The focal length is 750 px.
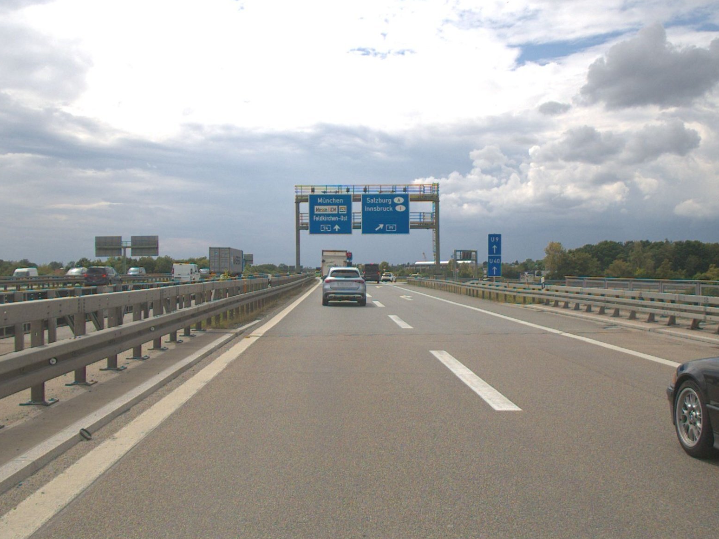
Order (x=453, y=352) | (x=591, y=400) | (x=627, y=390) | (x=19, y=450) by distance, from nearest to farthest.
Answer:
1. (x=19, y=450)
2. (x=591, y=400)
3. (x=627, y=390)
4. (x=453, y=352)

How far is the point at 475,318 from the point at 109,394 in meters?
16.8

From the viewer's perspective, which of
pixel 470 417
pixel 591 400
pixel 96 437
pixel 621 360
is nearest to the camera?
pixel 96 437

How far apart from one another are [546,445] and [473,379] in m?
3.86

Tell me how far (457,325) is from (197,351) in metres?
9.54

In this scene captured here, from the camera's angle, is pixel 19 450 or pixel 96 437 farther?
pixel 96 437

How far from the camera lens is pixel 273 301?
34.0m

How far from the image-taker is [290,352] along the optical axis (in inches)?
535

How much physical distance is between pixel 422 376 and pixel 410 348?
359 cm

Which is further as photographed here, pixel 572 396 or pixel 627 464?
pixel 572 396

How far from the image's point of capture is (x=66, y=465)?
229 inches

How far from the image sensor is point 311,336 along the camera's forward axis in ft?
55.6

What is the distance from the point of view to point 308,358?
41.7ft

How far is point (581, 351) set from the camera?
1418cm

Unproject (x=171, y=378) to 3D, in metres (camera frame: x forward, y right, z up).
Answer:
(10.03, -2.52, -1.40)

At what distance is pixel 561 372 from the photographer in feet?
37.1

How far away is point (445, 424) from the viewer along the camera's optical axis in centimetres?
741

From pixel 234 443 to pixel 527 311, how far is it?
22.2 metres

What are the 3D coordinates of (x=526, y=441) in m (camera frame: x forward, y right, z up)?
(6.66, 1.48, -1.45)

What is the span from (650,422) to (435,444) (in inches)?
97.2

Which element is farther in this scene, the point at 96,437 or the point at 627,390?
the point at 627,390

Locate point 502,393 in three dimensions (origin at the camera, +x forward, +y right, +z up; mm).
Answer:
(9260, 1763, -1463)

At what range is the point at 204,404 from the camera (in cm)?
849
